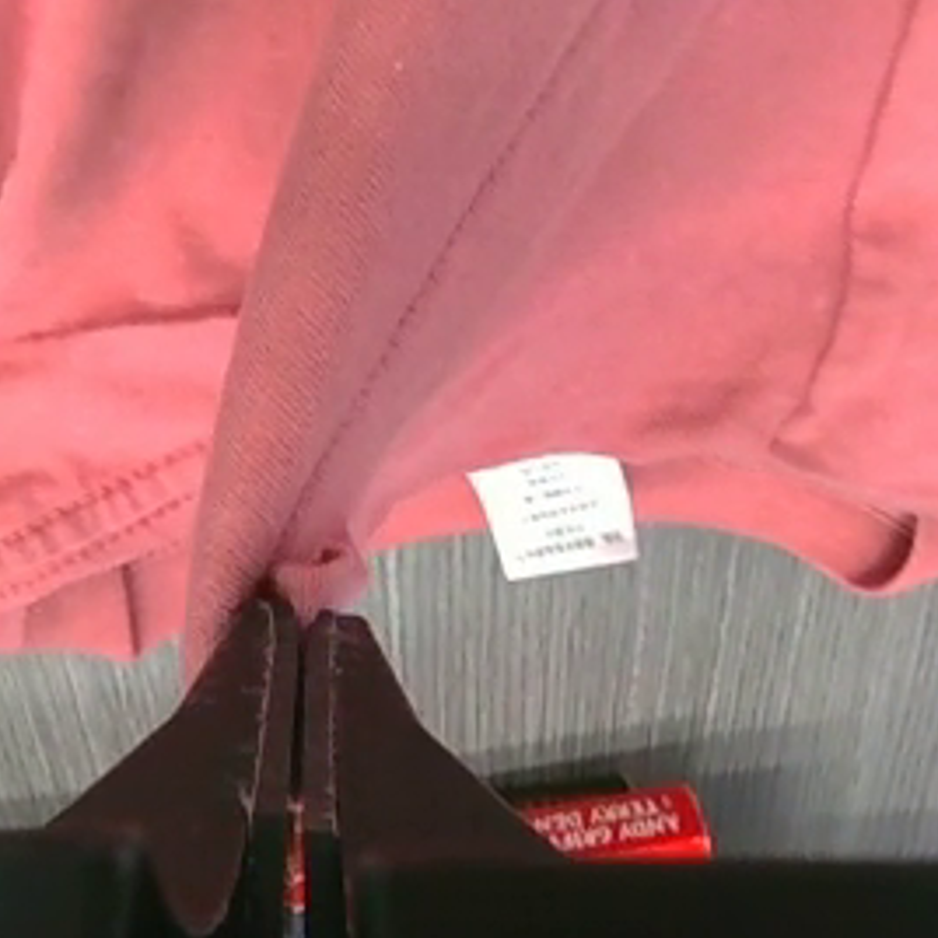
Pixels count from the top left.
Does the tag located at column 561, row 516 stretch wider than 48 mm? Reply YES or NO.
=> NO
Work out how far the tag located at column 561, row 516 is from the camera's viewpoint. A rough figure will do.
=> 25 cm
